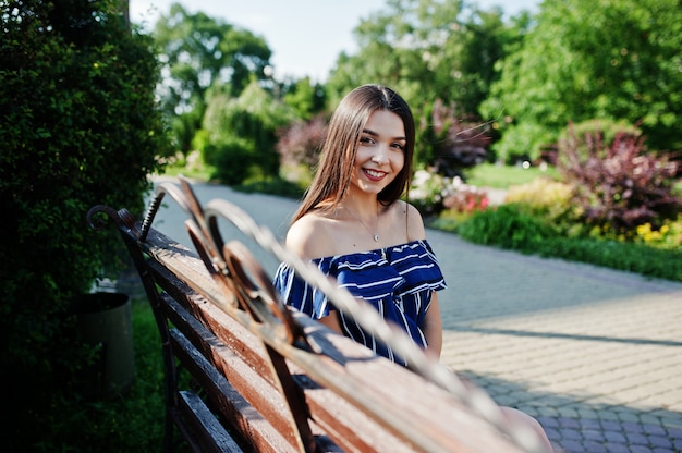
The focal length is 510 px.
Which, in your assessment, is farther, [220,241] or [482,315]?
[482,315]

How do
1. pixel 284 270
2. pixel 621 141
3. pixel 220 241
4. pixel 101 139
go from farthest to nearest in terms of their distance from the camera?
pixel 621 141
pixel 101 139
pixel 284 270
pixel 220 241

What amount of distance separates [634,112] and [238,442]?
64.6 ft

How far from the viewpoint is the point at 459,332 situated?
200 inches

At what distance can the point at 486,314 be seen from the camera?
572 centimetres

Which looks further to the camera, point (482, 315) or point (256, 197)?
point (256, 197)

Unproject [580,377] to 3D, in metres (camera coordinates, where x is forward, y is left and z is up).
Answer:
(4.04, -1.88, -1.19)

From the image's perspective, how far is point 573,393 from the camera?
375 centimetres

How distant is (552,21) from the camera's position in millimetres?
19422

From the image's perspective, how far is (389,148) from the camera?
2123 mm

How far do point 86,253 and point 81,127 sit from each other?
718mm

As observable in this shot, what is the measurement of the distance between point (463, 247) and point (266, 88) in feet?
168

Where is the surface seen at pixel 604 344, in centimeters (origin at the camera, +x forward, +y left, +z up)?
(474, -243, -109)

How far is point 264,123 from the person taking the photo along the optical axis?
24172 mm

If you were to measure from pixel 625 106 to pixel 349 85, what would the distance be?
31386 mm

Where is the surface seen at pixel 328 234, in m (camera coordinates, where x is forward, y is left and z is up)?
(2.05, 0.05, -0.03)

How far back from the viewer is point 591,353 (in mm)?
4531

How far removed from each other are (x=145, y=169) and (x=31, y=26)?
111 centimetres

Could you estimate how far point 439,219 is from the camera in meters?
12.1

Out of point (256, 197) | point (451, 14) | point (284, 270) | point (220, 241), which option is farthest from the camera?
point (451, 14)

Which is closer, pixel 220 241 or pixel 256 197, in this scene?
pixel 220 241

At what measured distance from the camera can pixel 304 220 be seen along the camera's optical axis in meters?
2.06

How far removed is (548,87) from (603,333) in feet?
54.9
